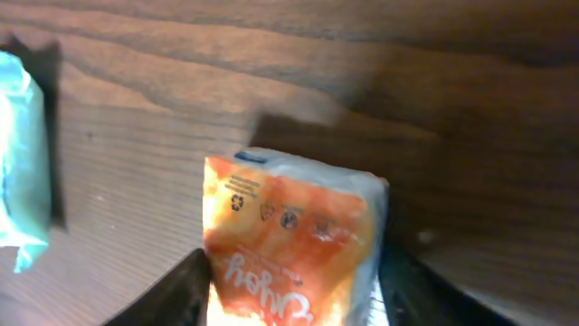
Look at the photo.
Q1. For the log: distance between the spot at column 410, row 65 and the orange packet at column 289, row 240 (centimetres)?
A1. 5.8

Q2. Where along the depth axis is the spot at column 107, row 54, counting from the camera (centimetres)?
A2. 13.4

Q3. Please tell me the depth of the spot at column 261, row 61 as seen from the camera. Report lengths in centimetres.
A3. 10.0

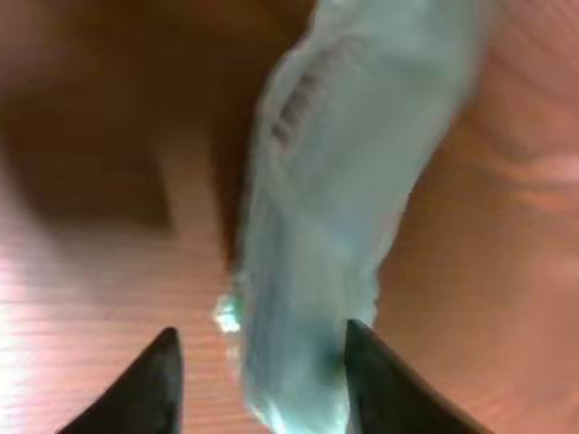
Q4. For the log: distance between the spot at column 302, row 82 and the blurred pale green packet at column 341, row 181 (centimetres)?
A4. 3.5

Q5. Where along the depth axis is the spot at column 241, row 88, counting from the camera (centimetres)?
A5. 11.6

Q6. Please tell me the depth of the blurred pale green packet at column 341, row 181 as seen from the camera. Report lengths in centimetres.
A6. 13.5

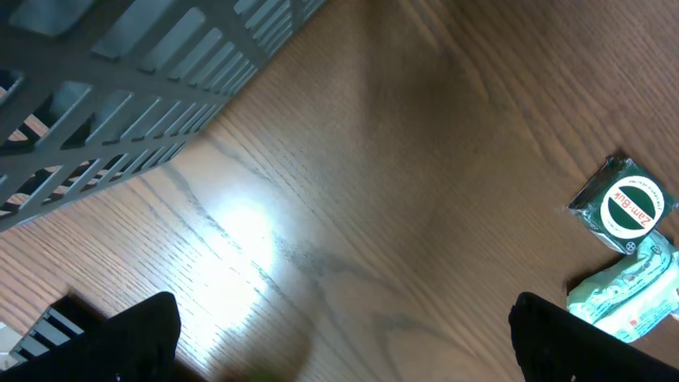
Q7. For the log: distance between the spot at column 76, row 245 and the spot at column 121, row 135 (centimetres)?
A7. 21.5

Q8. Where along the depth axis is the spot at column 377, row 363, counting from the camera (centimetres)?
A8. 33.4

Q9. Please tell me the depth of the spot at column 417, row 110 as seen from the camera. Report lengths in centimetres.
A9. 30.0

